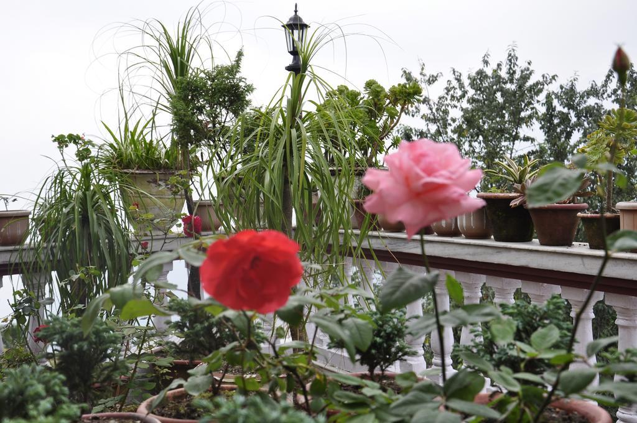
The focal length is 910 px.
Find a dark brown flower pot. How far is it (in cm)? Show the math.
Position in the image: (557, 223)
Edges: (535, 230), (588, 207)
Apparent span = sqrt((588 - 535)^2 + (230 - 207)^2) = 58 px
True span: about 25.5 cm
Distance from the camera = focal length * true span / apparent span = 910 * 25.5 / 58 = 400.1 cm
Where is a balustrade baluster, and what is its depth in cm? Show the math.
Position in the image: (446, 331)
Edges: (440, 382), (443, 270)
Apparent span = sqrt((443 - 440)^2 + (382 - 270)^2) = 112 px
True span: about 56.4 cm
Distance from the camera = focal length * true span / apparent span = 910 * 56.4 / 112 = 458.2 cm
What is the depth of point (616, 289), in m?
3.768
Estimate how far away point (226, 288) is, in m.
2.368
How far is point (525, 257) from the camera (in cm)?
405.3
